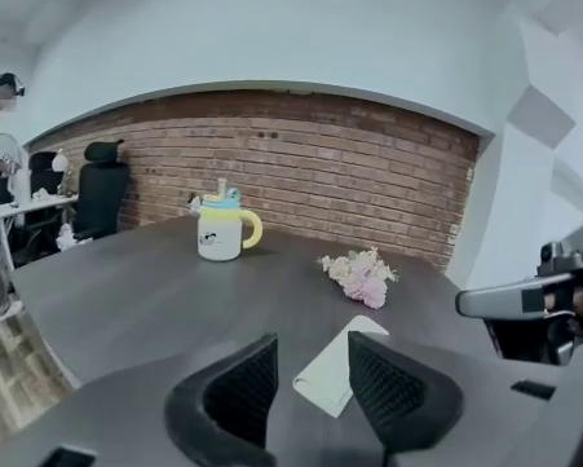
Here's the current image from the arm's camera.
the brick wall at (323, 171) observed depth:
36.0 in
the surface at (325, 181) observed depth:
36.3 in
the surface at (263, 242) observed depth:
28.0 in
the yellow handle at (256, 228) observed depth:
21.7 in
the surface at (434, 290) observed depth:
18.5 in
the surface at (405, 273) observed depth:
22.7 in
